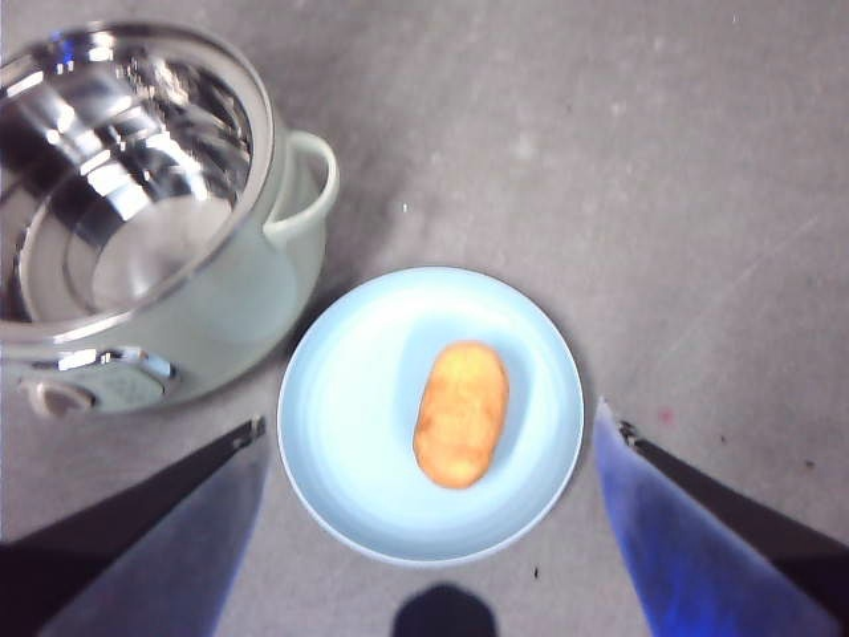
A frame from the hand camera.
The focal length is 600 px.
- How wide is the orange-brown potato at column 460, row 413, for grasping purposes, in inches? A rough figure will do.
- 2in.
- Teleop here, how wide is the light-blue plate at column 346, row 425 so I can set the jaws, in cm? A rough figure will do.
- 20cm.
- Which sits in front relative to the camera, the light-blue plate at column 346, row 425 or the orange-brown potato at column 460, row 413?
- The orange-brown potato.
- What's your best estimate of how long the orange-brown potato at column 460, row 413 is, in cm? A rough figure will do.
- 9cm.
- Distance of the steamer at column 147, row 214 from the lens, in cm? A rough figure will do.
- 47cm.
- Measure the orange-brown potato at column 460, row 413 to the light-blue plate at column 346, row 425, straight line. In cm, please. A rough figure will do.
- 9cm.
